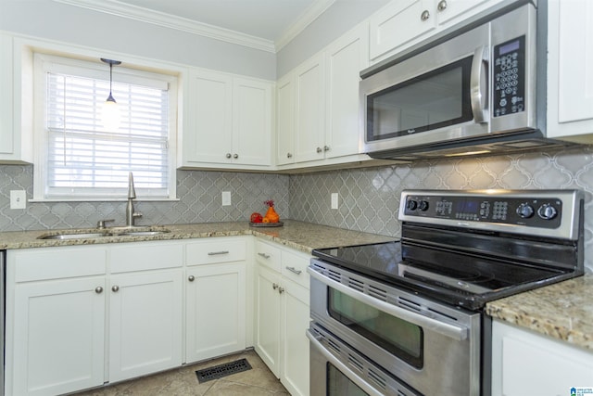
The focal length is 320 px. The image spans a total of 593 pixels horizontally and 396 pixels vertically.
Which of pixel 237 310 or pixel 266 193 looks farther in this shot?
pixel 266 193

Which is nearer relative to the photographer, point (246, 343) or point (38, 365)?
point (38, 365)

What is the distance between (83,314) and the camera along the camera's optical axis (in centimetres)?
178

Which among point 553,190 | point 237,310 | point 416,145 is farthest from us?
point 237,310

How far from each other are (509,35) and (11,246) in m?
2.32

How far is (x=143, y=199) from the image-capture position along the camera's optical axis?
8.00ft

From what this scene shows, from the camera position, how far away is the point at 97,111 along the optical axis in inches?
92.5

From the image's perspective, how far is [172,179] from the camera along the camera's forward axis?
256 cm

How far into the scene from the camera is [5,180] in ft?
6.72

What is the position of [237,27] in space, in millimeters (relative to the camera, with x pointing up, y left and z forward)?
(1311, 453, 2453)

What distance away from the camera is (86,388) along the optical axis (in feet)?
5.90

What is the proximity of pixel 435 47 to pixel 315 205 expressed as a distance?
1.57 m

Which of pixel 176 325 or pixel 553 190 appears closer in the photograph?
pixel 553 190

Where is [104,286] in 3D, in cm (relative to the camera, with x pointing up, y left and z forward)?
(-50, 110, 183)

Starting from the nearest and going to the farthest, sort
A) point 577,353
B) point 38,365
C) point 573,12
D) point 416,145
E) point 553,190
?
point 577,353, point 573,12, point 553,190, point 416,145, point 38,365

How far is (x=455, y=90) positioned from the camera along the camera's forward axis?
1155mm

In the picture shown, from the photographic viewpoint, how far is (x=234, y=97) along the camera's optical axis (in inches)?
98.8

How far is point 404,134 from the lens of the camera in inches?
54.2

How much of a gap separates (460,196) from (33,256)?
6.99 feet

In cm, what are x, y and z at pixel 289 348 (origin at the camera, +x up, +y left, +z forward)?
(-82, 4, 175)

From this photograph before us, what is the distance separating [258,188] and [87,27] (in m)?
1.67

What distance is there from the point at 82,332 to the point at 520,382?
2.03m

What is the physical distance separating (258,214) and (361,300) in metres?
1.46
